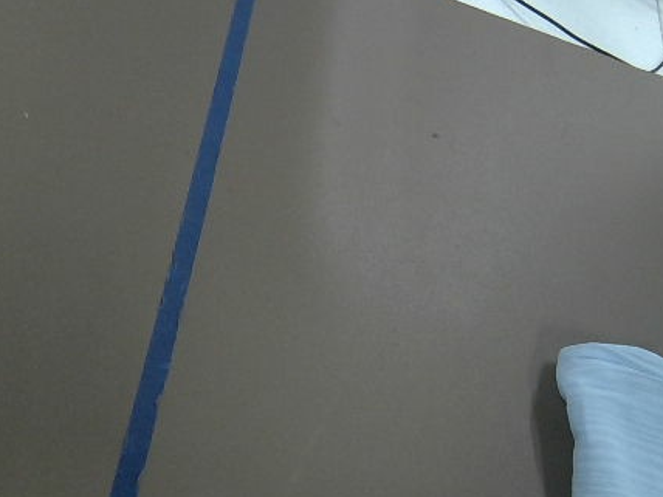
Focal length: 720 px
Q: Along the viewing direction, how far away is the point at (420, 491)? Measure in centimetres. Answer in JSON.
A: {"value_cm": 31.1}
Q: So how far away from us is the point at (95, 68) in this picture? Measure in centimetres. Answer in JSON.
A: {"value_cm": 36.0}
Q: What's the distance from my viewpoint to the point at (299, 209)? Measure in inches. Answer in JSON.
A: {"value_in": 14.2}
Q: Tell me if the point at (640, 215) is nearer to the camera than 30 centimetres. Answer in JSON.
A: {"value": false}
